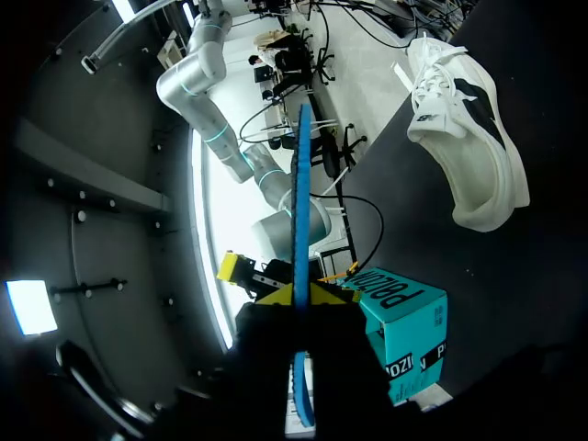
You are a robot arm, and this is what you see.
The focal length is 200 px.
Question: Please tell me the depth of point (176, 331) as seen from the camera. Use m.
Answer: 2.502 m from the camera.

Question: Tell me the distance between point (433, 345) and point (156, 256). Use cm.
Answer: Estimated: 370.2 cm.

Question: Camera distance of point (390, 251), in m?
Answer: About 0.543 m from the camera.

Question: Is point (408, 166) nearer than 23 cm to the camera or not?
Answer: nope

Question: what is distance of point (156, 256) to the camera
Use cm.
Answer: Around 268.4 cm.

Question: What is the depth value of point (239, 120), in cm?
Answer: Around 330.1 cm.

